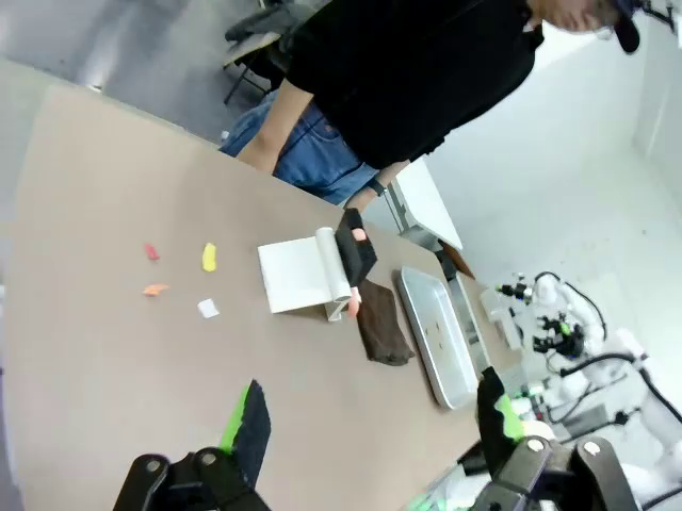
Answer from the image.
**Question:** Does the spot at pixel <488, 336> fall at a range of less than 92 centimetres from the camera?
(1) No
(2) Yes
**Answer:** (1)

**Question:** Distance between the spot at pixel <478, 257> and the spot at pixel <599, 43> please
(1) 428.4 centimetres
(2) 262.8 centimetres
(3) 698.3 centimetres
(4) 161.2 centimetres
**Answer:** (2)

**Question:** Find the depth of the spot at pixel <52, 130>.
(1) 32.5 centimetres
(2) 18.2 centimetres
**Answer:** (1)

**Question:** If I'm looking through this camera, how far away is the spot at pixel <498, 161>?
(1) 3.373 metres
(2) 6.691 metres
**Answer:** (1)

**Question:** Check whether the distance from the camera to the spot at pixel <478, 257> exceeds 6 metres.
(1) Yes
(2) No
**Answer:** (2)

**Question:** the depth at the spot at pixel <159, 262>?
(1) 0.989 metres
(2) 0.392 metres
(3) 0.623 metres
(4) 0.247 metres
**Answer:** (2)

